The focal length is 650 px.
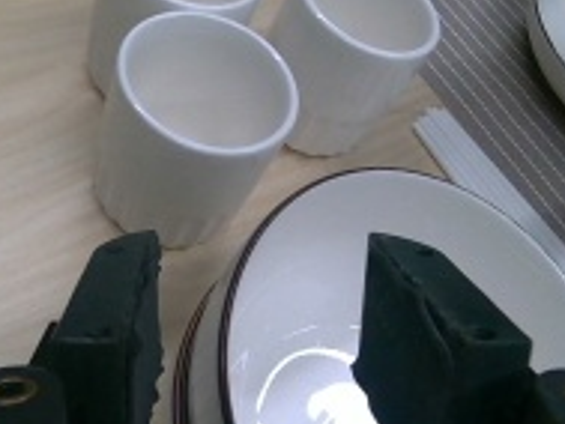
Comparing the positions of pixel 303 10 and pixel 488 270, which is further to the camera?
pixel 303 10

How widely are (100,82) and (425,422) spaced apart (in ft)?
0.76

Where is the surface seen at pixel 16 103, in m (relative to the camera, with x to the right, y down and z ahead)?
(-0.112, -0.046, 0.265)

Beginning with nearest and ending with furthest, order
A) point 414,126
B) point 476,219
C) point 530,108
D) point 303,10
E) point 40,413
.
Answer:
point 40,413 < point 476,219 < point 303,10 < point 414,126 < point 530,108

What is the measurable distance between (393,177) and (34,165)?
0.486ft

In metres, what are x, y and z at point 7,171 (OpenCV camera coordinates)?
(-0.108, -0.016, 0.245)

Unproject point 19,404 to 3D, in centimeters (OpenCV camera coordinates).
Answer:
(-2.9, 2.1, 6.7)

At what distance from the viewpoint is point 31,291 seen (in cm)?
22.3

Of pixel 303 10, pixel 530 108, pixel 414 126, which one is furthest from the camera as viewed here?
pixel 530 108

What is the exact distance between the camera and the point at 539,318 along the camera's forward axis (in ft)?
0.62

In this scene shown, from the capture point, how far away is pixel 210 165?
8.11 inches

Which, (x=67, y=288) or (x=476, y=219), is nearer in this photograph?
(x=476, y=219)

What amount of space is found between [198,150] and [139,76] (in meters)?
0.05

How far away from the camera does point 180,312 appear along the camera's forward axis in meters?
0.24

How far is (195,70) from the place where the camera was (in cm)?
24.5

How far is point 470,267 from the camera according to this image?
19.2 centimetres

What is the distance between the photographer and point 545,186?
14.36 inches

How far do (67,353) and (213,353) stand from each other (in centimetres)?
6.3

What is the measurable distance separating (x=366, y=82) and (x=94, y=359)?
211mm

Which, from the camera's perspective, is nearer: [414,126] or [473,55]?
[414,126]

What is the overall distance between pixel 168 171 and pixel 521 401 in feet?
0.50

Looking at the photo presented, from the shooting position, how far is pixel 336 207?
0.17 meters

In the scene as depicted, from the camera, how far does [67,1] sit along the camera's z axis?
0.31 m
